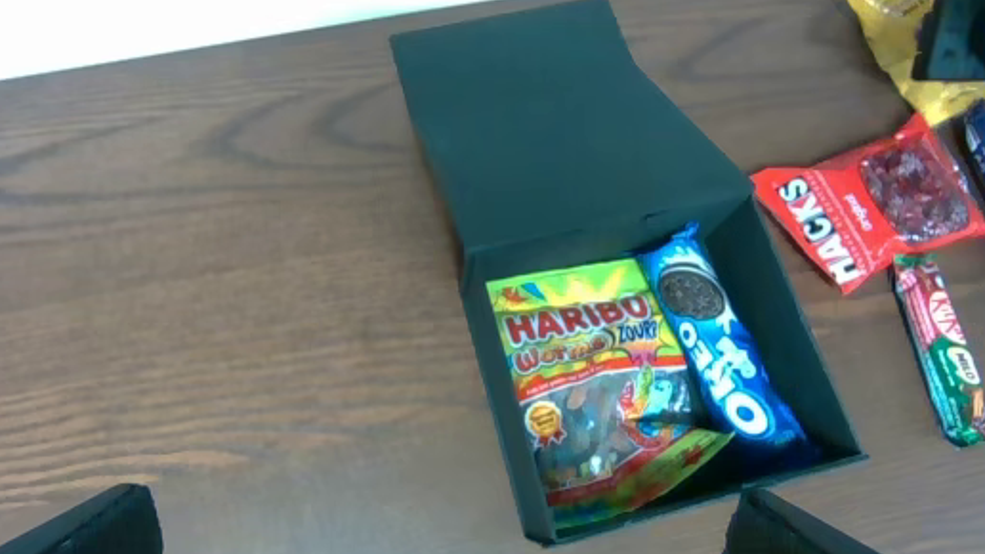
the box seen at (575, 167) from gripper fingertips:
0.380 m
forward TCP travel left to the Oreo packet seen at (749, 411):
0.263 m
the Oreo packet seen at (749, 411) lateral displacement from the jaws:
Right: 0.205 m
